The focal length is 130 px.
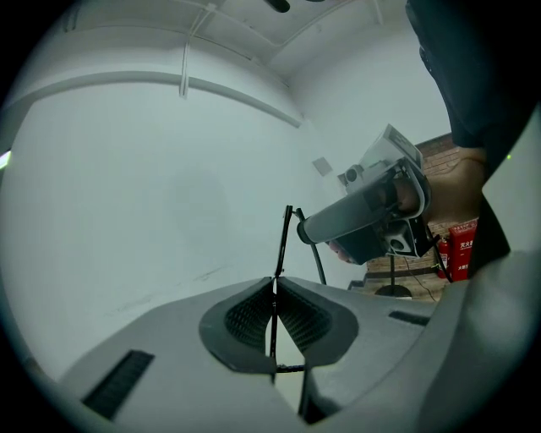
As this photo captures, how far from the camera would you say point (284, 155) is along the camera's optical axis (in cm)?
97.1

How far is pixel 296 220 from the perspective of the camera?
860 mm

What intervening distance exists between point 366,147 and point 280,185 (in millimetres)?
1071

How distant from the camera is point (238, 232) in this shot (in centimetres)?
56.6

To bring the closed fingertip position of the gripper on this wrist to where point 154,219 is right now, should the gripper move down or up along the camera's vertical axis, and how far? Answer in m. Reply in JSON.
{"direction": "up", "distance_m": 0.038}

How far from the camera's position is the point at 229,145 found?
0.632 m

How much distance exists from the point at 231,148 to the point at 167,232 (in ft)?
1.701

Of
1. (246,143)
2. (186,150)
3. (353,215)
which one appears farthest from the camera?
(246,143)

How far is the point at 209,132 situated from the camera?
56.2cm

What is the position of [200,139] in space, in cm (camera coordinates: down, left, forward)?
(-36.6, 34.1, 52.4)

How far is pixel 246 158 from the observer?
695 mm

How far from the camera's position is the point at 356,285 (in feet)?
3.953

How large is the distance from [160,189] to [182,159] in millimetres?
164

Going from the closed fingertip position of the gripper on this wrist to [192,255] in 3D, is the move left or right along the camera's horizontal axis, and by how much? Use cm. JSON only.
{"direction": "left", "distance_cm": 29.6}

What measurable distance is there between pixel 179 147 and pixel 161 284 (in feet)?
1.789

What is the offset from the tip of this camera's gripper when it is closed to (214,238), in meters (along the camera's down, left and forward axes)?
(0.043, 0.236, 0.375)

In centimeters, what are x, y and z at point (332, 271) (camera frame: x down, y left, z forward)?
(51.8, -56.9, 105.7)

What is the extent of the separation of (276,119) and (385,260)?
1937mm

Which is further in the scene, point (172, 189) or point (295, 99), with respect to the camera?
point (295, 99)

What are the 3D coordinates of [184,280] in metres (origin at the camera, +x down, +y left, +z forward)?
(0.232, 0.305, 0.373)

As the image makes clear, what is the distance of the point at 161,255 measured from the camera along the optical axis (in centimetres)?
34.2

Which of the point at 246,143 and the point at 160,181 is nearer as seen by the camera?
the point at 160,181

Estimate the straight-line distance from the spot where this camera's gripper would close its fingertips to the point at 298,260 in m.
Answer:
0.740

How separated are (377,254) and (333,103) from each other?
1.793 metres

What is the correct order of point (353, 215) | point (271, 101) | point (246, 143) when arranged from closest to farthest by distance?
point (353, 215) < point (246, 143) < point (271, 101)

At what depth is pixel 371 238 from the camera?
0.127m

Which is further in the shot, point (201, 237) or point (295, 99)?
point (295, 99)
